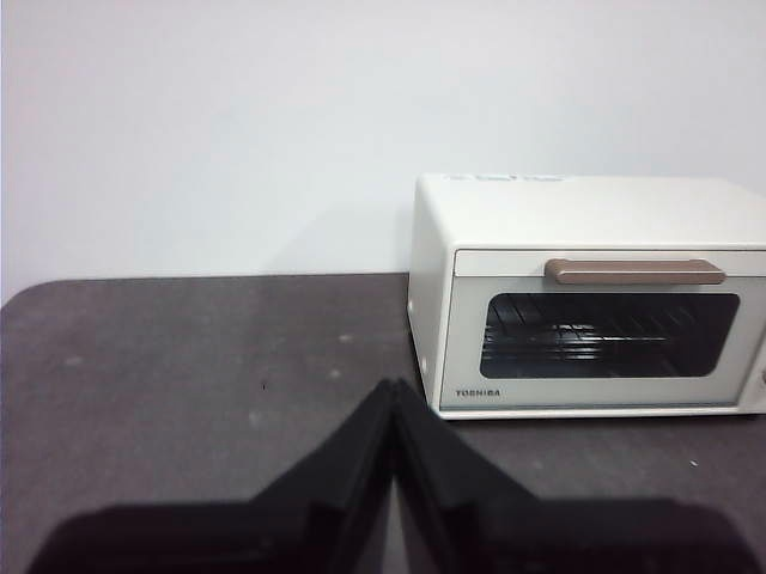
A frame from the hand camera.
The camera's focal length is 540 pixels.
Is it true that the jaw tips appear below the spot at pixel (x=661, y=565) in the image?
no

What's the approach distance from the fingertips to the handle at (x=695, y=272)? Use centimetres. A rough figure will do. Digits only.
29

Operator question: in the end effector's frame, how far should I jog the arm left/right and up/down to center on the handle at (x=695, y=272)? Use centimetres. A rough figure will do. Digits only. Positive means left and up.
(-23, -6)

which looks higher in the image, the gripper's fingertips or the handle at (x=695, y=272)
the handle at (x=695, y=272)

